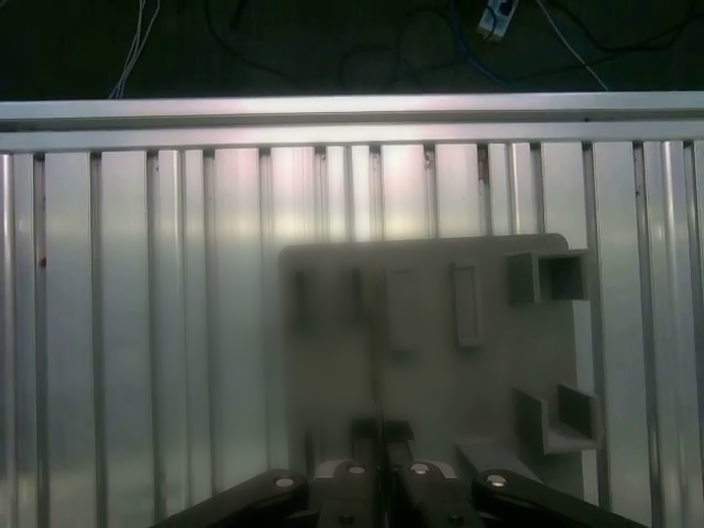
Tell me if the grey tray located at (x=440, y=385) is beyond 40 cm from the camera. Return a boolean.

false

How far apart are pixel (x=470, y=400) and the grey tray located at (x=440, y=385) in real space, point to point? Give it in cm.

2.4 cm

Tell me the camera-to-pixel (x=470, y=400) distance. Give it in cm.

30.2 cm

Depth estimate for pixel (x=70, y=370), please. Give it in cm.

29.9 cm

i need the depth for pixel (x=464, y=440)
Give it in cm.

30.1 cm

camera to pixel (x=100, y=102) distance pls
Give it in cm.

30.4 cm

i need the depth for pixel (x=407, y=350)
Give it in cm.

30.1 cm

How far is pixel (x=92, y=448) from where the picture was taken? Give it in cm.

29.8 cm

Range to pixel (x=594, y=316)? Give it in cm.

31.7 cm

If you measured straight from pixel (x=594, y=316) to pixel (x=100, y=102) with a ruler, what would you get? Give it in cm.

38.6 cm

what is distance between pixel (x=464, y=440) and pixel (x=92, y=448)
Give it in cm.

25.7 cm

